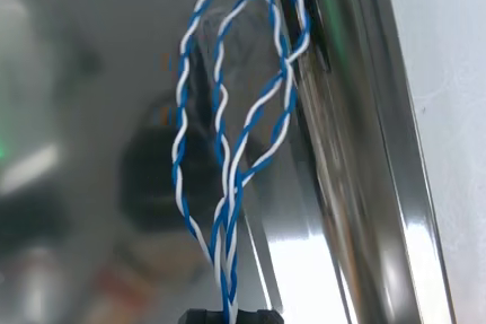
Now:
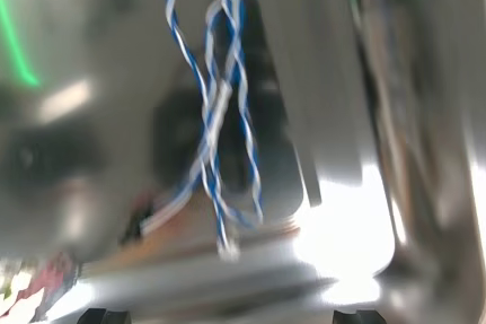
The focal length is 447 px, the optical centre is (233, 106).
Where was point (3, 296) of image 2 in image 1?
out of view
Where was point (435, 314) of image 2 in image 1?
out of view
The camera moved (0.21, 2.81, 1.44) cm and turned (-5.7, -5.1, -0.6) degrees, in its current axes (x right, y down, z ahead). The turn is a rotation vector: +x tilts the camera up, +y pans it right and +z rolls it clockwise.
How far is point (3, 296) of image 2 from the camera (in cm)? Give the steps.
Same point in image 1: out of view, so can't triangulate
Depth by eye ≈ 17.9 cm
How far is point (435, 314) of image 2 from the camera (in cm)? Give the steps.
Same point in image 1: out of view, so can't triangulate
Depth by eye ≈ 14.9 cm
